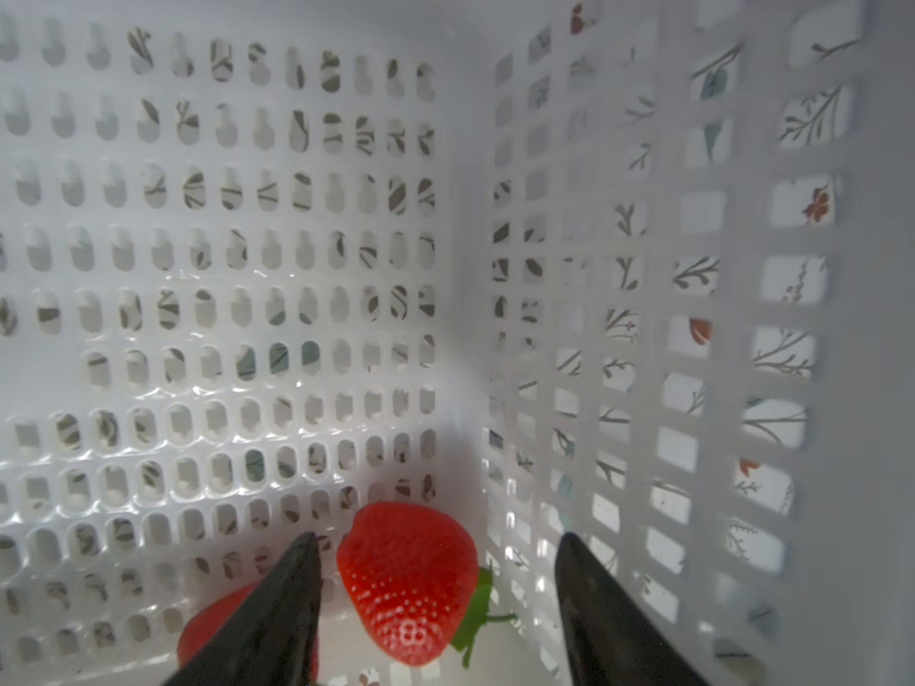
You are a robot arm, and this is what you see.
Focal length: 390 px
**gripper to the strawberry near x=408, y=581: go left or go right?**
left

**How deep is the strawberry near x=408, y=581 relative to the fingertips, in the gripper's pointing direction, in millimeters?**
9

